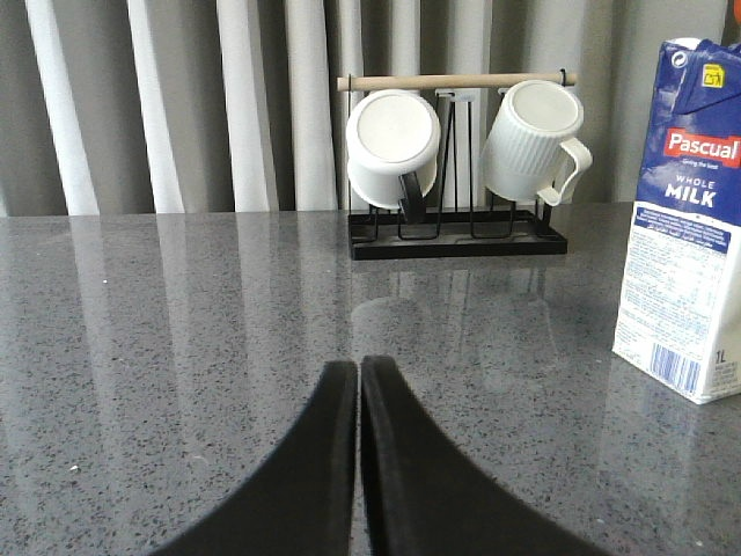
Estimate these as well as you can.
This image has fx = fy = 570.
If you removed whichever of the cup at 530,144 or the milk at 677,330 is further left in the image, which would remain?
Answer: the milk
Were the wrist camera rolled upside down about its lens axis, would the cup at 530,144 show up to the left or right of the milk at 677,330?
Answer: right
